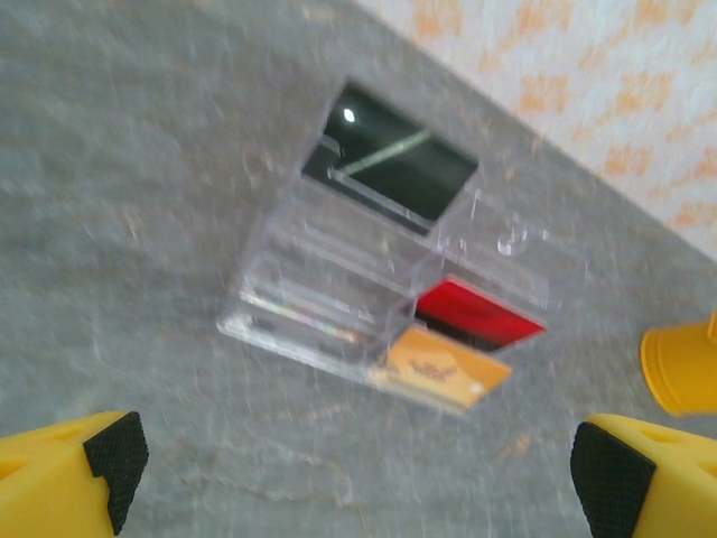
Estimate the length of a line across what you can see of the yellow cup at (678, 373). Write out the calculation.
True size ~ 9.1 cm
Endpoints: (678, 326), (678, 415)
Size in the image = 415 - 326 = 89 px
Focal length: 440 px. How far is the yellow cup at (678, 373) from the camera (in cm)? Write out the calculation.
Distance = focal length * true size / size in the image = 440 * 9.1 / 89 = 45.0 cm
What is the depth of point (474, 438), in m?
0.324
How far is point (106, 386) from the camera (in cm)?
22.3
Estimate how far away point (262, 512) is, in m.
0.239
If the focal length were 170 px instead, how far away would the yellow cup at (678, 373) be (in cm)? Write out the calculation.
Distance = focal length * true size / size in the image = 170 * 9.1 / 89 = 17.4 cm
